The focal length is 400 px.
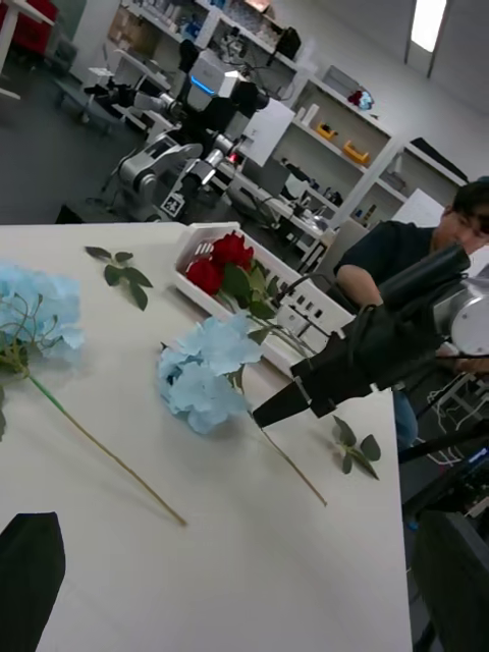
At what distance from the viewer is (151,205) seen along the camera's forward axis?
7.472ft

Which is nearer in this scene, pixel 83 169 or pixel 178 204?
pixel 178 204

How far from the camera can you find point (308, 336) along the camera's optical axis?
921 mm

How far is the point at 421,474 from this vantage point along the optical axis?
2666 mm

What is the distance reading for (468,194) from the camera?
125.8 centimetres

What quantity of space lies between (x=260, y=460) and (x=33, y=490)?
0.891ft

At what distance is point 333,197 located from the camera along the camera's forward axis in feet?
18.473

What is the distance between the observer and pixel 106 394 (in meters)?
0.441

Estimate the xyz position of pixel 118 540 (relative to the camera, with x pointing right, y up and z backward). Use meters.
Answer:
(-0.100, -0.174, -0.322)

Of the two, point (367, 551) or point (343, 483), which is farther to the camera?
point (343, 483)

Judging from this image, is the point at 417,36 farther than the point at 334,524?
Yes

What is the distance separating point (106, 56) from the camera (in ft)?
19.197

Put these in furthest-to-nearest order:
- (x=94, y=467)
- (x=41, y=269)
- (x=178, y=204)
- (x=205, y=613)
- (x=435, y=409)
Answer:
(x=435, y=409), (x=178, y=204), (x=41, y=269), (x=94, y=467), (x=205, y=613)

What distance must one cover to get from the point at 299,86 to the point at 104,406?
5.977m

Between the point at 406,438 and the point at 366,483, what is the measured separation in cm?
114.4

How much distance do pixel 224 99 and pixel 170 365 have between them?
6.258ft

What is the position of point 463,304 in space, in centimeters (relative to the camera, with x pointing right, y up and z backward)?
(21.5, 2.2, -38.6)

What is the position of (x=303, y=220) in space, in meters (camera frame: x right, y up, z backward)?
(0.435, 0.757, -2.858)

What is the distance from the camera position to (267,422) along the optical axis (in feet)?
1.557

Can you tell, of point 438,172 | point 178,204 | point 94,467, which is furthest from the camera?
point 438,172

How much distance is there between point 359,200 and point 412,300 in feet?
18.168

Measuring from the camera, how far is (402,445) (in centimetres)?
160.5

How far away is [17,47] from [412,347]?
6.754m
